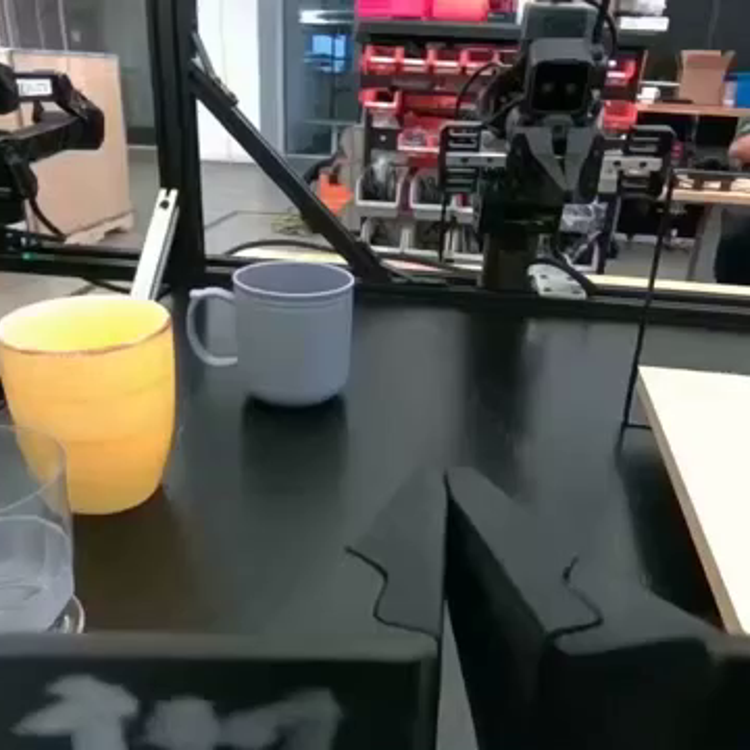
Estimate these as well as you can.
1. From the camera's view, to catch the blue-grey mug at (290,298) before it topples sideways into the orange mug at (86,355), put the support on its right or left side?
1: right
2: left
2
2. Do you agree or disagree: the gripper isn't to the left of the orange mug at (86,355) in the wrist camera image.
1: disagree
2: agree
2
